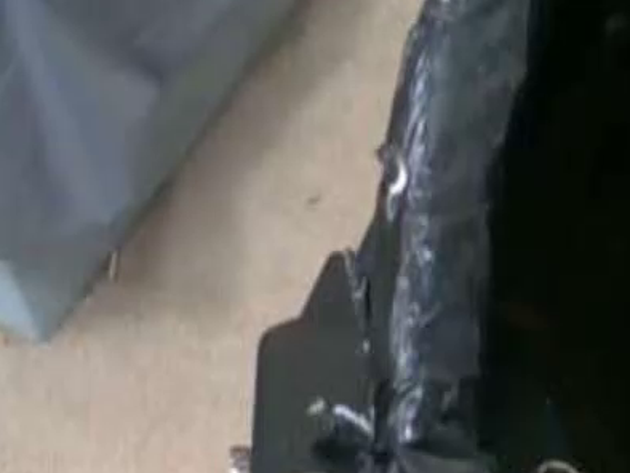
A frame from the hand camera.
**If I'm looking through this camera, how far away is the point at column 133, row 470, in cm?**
around 54.5 cm

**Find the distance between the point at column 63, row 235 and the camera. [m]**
around 0.506 m

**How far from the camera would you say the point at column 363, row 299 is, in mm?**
around 133 mm

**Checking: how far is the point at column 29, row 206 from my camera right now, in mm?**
around 491 mm

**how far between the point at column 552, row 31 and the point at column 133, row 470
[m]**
around 0.461 m

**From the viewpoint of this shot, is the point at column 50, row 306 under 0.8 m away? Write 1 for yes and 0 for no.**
1

